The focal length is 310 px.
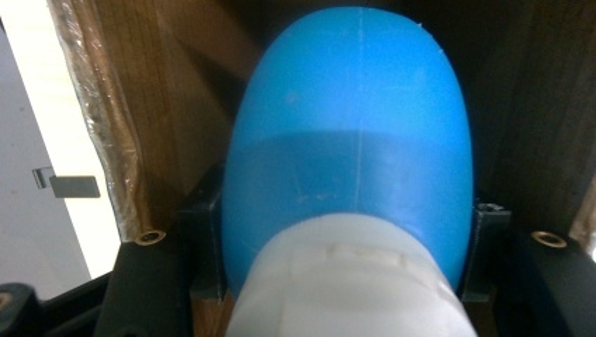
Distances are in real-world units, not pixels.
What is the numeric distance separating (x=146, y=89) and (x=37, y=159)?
1041 mm

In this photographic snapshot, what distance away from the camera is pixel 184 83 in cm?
9.2

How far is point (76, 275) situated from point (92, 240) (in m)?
0.936

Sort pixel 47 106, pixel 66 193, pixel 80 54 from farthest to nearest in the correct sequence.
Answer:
1. pixel 66 193
2. pixel 47 106
3. pixel 80 54

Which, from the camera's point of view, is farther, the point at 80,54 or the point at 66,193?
the point at 66,193

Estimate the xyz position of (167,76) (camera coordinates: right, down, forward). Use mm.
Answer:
(-35, -25, 82)

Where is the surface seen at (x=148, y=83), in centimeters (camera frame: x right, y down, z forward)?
(-3.6, -2.1, 7.4)

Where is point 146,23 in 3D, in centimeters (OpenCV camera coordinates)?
(-3.5, -3.4, 7.1)

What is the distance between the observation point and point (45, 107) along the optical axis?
0.240 m

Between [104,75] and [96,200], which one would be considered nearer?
[104,75]

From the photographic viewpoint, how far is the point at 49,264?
988 millimetres

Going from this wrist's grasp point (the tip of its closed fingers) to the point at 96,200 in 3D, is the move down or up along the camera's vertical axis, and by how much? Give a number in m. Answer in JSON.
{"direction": "down", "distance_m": 0.022}

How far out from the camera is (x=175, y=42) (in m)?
0.085

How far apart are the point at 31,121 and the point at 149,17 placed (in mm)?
1006

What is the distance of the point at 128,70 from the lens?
0.217 feet

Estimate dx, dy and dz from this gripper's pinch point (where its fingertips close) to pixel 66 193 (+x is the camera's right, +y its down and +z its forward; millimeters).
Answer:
(-214, 16, 155)

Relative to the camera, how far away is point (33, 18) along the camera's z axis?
21.8 centimetres

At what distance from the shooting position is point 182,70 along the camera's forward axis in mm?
90

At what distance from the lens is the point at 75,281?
100.7 cm

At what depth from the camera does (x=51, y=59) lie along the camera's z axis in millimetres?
227

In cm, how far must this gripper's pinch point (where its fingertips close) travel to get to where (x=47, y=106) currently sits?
25.2

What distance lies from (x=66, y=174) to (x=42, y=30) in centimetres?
11.5

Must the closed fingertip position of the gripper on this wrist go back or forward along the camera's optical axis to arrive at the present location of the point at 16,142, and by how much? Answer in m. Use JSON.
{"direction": "forward", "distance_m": 0.724}

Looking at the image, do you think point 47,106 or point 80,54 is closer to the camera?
point 80,54

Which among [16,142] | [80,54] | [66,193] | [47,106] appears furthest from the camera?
[16,142]

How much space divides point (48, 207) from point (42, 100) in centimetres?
87.5

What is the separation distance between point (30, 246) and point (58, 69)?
3.434 ft
